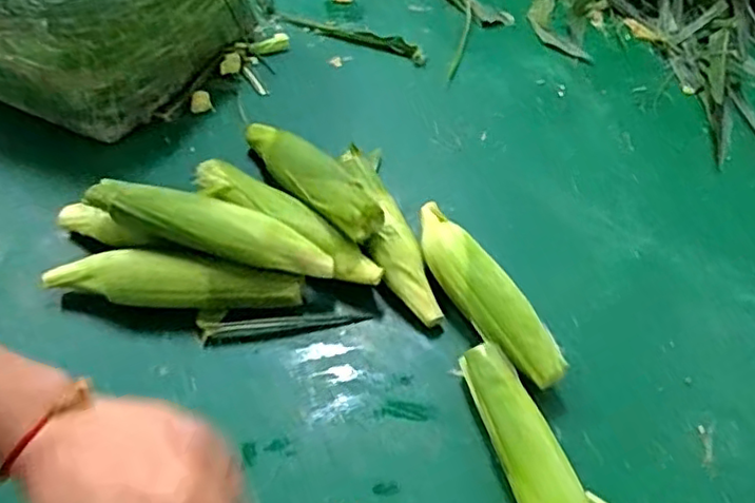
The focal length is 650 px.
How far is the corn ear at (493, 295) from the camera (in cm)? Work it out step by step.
Edges: (419, 213), (561, 380)
Physical span ~ 23.0 cm
Apparent span = sqrt((561 - 419)**2 + (380 - 213)**2) = 219 px
Depth = focal length * physical span / apparent span = 650 * 23.0 / 219 = 68.3 cm
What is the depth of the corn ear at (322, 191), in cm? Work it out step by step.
Edges: (246, 127), (381, 227)
Physical span ~ 19.3 cm
Apparent span = sqrt((381 - 246)**2 + (227 - 127)**2) = 168 px
Depth = focal length * physical span / apparent span = 650 * 19.3 / 168 = 74.7 cm
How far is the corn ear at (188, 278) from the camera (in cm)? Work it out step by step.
Edges: (45, 272), (303, 295)
Physical span ~ 26.4 cm
Apparent span = sqrt((303 - 45)**2 + (295 - 272)**2) = 259 px
Depth = focal length * physical span / apparent span = 650 * 26.4 / 259 = 66.3 cm
